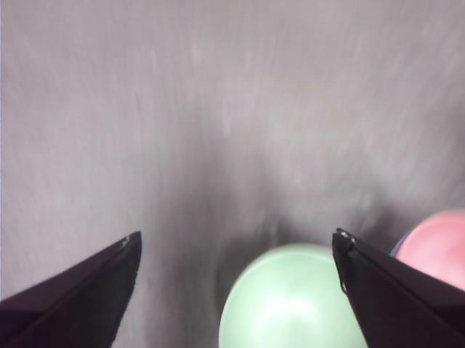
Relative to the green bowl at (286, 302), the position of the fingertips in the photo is higher.
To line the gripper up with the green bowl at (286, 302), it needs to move 5.0 centimetres to the right.
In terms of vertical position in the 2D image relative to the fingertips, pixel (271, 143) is further up.
